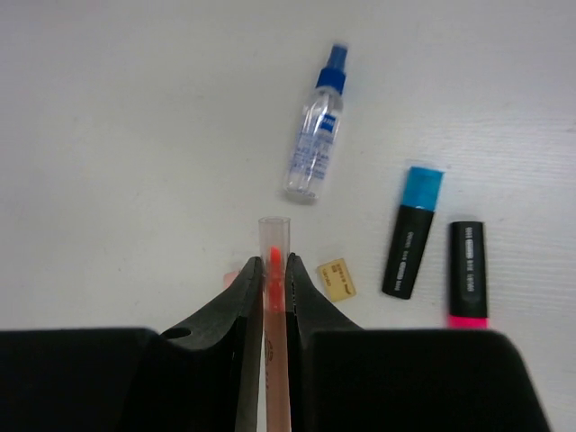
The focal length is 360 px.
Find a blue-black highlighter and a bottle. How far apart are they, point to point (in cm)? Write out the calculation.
Blue-black highlighter: at (417, 209), depth ≈ 27.6 cm
Bottle: at (322, 110), depth ≈ 28.5 cm
Offset in the image plane ≈ 10.8 cm
Depth offset = 28.5 - 27.6 = 0.9 cm
Straight-line distance = sqrt(offset in the image plane^2 + depth offset^2) = sqrt(10.8^2 + 0.9^2) = 10.8 cm
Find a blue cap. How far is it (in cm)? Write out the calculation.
Position in the image: (423, 184)
Edges: (417, 208), (426, 169)
Span in pixels = sqrt((426 - 417)^2 + (208 - 169)^2) = 40 px
Real span ≈ 3.2 cm
Distance from the camera = focal length * real span / span in pixels = 360 * 3.2 / 40 = 28.8 cm
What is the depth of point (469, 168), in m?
0.282
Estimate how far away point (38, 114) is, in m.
0.392
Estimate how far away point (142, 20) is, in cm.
36.2
